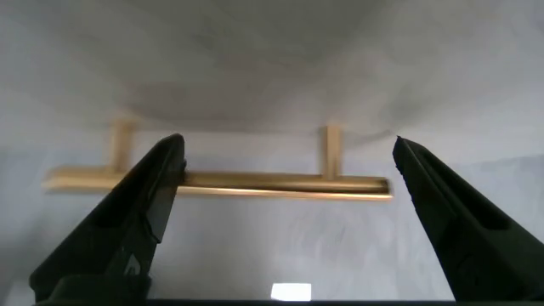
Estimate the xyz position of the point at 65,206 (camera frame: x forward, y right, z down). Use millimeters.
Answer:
(515, -382, 99)

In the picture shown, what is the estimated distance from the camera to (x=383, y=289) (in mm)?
515

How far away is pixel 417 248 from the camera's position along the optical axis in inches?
20.49

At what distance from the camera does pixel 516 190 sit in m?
0.54

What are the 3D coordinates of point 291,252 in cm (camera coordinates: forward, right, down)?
(51.6, 3.9, 18.6)

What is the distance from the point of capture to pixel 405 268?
517mm

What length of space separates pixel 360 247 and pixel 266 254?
0.578ft

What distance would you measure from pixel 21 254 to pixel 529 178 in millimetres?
972

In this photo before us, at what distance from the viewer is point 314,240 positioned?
518 mm

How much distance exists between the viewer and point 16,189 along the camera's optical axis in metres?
0.52

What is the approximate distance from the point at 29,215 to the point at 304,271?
52.2 centimetres

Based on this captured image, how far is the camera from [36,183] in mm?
516

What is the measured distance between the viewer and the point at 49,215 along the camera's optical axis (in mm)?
513

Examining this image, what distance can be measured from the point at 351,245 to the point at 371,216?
0.215ft
